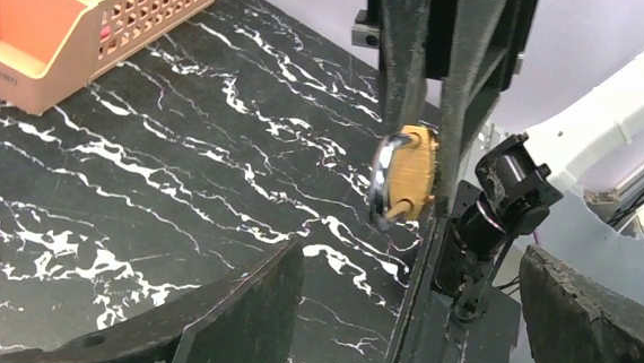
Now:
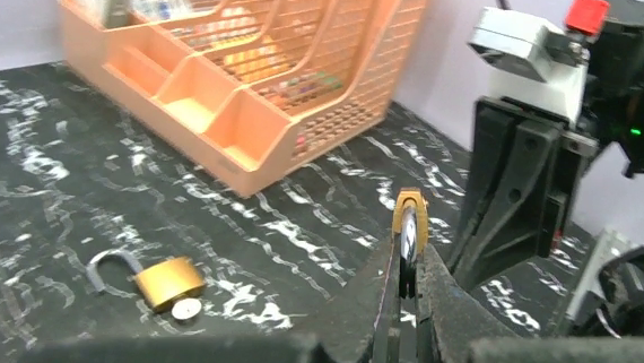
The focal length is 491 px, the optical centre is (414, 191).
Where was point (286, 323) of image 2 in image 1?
[129, 271]
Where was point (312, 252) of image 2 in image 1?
[148, 177]
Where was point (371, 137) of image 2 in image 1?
[202, 23]
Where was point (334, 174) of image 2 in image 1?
[160, 74]
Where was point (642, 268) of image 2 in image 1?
[517, 158]
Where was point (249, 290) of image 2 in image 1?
[66, 238]
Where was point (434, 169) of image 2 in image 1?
[286, 60]
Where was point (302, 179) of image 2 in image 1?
[116, 83]
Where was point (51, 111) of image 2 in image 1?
out of view
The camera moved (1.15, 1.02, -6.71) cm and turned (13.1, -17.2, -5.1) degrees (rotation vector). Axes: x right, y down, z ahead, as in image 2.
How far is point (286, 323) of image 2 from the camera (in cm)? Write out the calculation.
Same point in image 1: (129, 271)
Lens distortion: small
With the camera's turn undone = (129, 271) rotated by (-13.1, 17.2, 5.1) degrees = (281, 358)
Parallax in y = 358 - 323 = 35 px
Pixels from centre = 358 - 191 = 167 px
Depth = (focal length · move down - pixels from centre · move ahead) / parallax = (491 · 1.02 - 167 · (-6.71)) / 35 = (500.82 - (-1120.57)) / 35 = 1621.39 / 35 = 46.3 cm
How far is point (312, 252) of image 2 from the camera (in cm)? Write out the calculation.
Same point in image 1: (148, 177)
Lens distortion: small
With the camera's turn undone = (148, 177) rotated by (-13.1, 17.2, 5.1) degrees = (312, 271)
Parallax in y = 271 - 252 = 19 px
Pixels from centre = 271 - 191 = 80 px
Depth = (focal length · move down - pixels from centre · move ahead) / parallax = (491 · 1.02 - 80 · (-6.71)) / 19 = (500.82 - (-536.8)) / 19 = 1037.62 / 19 = 54.6 cm
